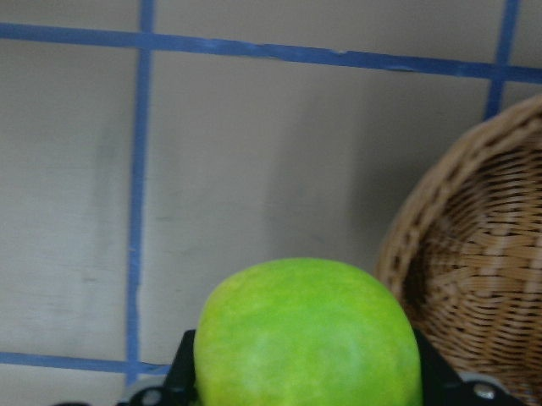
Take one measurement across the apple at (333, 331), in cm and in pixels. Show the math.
Real span ≈ 8.4 cm
Endpoints: (196, 331), (412, 331)
Span in the image = 412 - 196 = 216 px
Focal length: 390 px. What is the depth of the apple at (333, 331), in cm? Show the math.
Depth = focal length · real span / span in the image = 390 · 8.4 / 216 = 15.2 cm
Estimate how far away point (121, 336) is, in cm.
29.5
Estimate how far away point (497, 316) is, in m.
0.277
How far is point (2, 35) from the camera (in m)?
0.254
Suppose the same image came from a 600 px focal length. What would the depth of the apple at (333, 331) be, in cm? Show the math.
Depth = focal length · real span / span in the image = 600 · 8.4 / 216 = 23.3 cm
